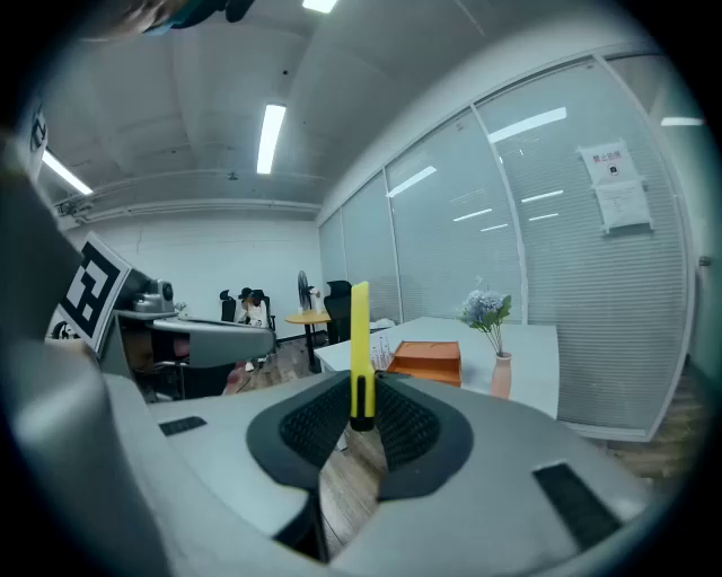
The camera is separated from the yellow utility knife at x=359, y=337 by 11.6 centimetres.
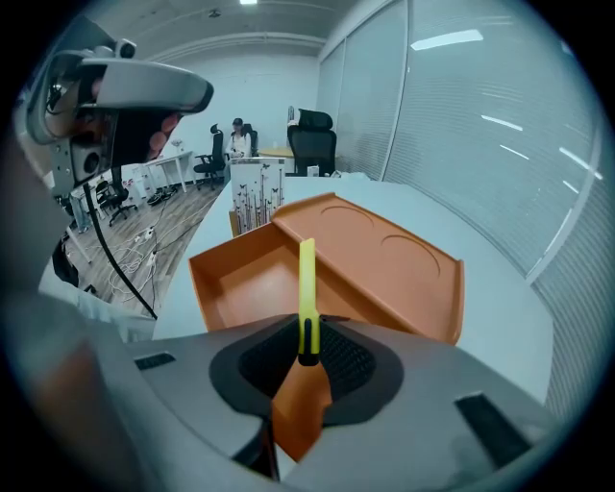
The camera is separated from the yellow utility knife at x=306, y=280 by 12.1 centimetres.
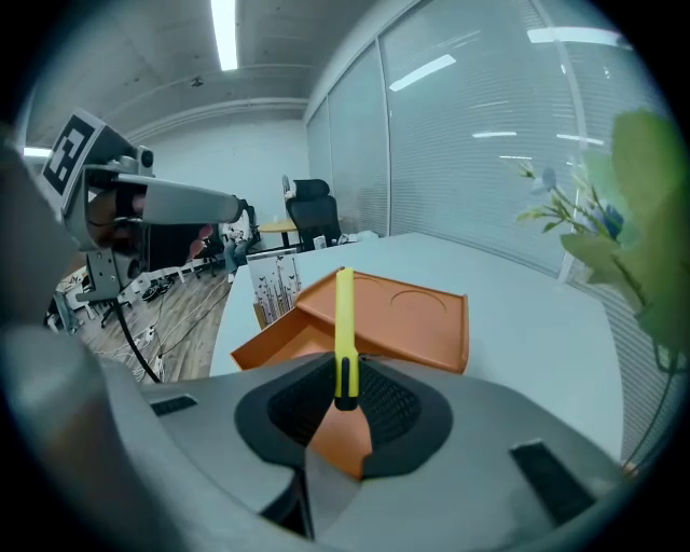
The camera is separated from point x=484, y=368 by 18.4 centimetres.
